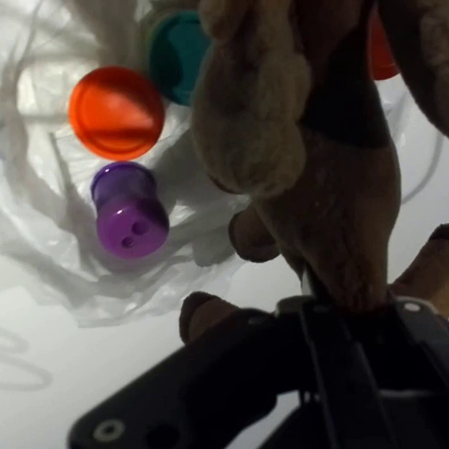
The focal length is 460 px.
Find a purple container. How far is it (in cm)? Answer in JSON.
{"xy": [132, 216], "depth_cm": 28.5}
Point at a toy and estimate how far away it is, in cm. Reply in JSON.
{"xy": [312, 166], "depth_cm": 13.5}
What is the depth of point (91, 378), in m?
0.431
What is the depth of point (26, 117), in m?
0.278
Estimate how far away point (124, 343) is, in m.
0.425
